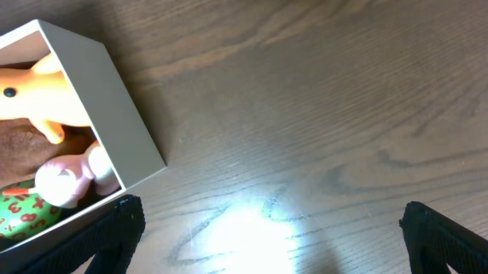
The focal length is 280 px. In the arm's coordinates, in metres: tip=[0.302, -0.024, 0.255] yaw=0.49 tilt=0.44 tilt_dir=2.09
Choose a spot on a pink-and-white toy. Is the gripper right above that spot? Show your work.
Pink-and-white toy: at (65, 175)
Going straight down, the gripper lands at: (274, 147)
Error right in the picture: about -0.222 m
Error up in the picture: about -0.023 m
Picture right, in the arm's axes = (cos(yaw), sin(yaw)) = (cos(0.49), sin(0.49)) = (0.882, 0.471)
Picture up, in the arm's axes = (-sin(yaw), cos(yaw)) = (-0.471, 0.882)
Move = error right * picture right + error up * picture up = -0.222 * (0.882, 0.471) + (-0.023) * (-0.471, 0.882) = (-0.185, -0.125) m
Goal = tip + move = (0.302, -0.024) + (-0.185, -0.125) = (0.117, -0.149) m
Distance to move = sqrt((-0.185)^2 + (-0.125)^2) = 0.223 m
Lined up (within 0.02 m)? 0.223 >= 0.02, so no
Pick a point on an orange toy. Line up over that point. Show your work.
Orange toy: at (38, 98)
Going straight down, the gripper lands at: (274, 147)
Error right in the picture: about -0.253 m
Error up in the picture: about 0.058 m
Picture right, in the arm's axes = (cos(yaw), sin(yaw)) = (cos(0.49), sin(0.49)) = (0.882, 0.471)
Picture up, in the arm's axes = (-sin(yaw), cos(yaw)) = (-0.471, 0.882)
Move = error right * picture right + error up * picture up = -0.253 * (0.882, 0.471) + 0.058 * (-0.471, 0.882) = (-0.250, -0.068) m
Goal = tip + move = (0.302, -0.024) + (-0.250, -0.068) = (0.052, -0.092) m
Distance to move = sqrt((-0.250)^2 + (-0.068)^2) = 0.259 m
Lined up already (within 0.02 m)? 0.259 >= 0.02, so no
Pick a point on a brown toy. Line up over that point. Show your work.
Brown toy: at (27, 149)
Going straight down, the gripper lands at: (274, 147)
Error right in the picture: about -0.265 m
Error up in the picture: about 0.003 m
Picture right, in the arm's axes = (cos(yaw), sin(yaw)) = (cos(0.49), sin(0.49)) = (0.882, 0.471)
Picture up, in the arm's axes = (-sin(yaw), cos(yaw)) = (-0.471, 0.882)
Move = error right * picture right + error up * picture up = -0.265 * (0.882, 0.471) + 0.003 * (-0.471, 0.882) = (-0.235, -0.122) m
Goal = tip + move = (0.302, -0.024) + (-0.235, -0.122) = (0.067, -0.146) m
Distance to move = sqrt((-0.235)^2 + (-0.122)^2) = 0.265 m
Lined up already (within 0.02 m)? 0.265 >= 0.02, so no
